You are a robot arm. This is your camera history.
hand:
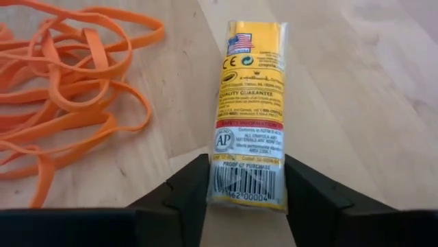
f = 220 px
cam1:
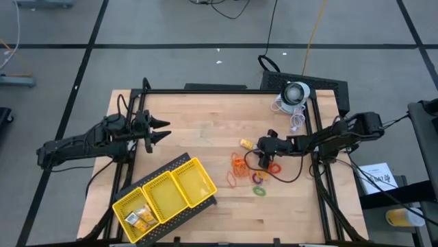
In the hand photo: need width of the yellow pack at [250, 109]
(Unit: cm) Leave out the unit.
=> 2.8
